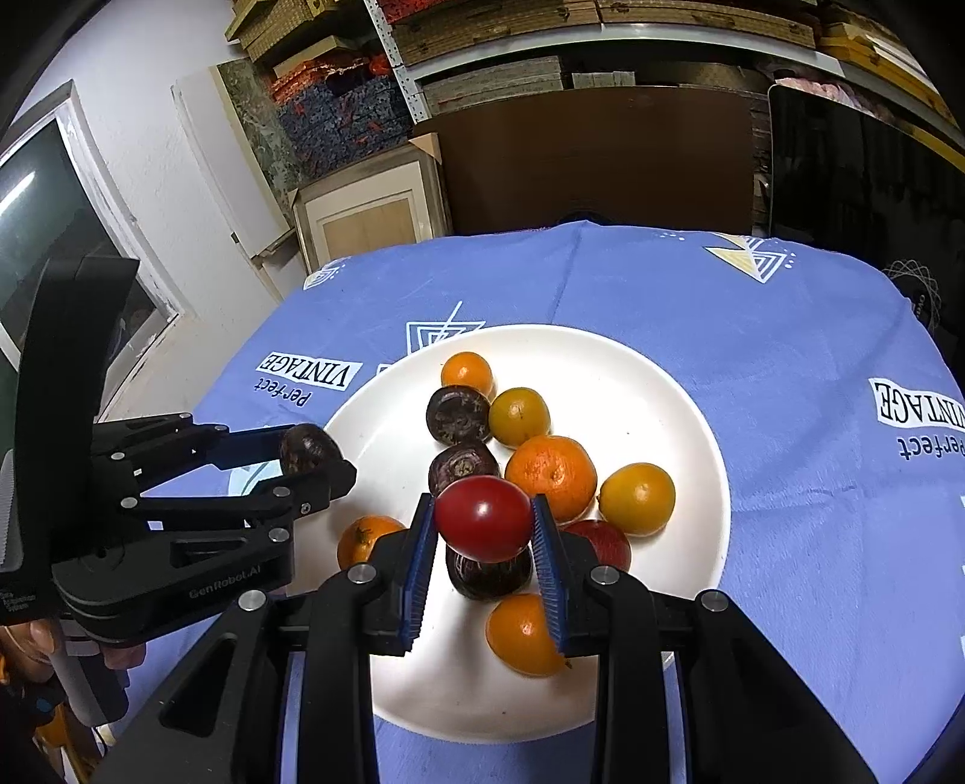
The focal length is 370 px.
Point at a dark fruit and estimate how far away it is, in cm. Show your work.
Position in the image: (457, 412)
Opposite edges: (426, 415), (488, 415)
Size in the image = 488 - 426 = 62 px
Real size ≈ 3.8 cm
Depth = focal length * real size / size in the image = 370 * 3.8 / 62 = 22.7 cm
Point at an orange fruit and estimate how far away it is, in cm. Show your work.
Position in the image: (554, 467)
Opposite edges: (522, 444), (590, 501)
Size in the image = sqrt((590 - 522)^2 + (501 - 444)^2) = 89 px
Real size ≈ 4.4 cm
Depth = focal length * real size / size in the image = 370 * 4.4 / 89 = 18.3 cm
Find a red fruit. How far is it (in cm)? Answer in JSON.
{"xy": [484, 515], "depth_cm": 10.5}
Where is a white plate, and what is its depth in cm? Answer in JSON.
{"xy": [608, 398], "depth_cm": 22.6}
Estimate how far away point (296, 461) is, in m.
0.159
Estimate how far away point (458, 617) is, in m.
0.173
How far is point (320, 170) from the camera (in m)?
1.085
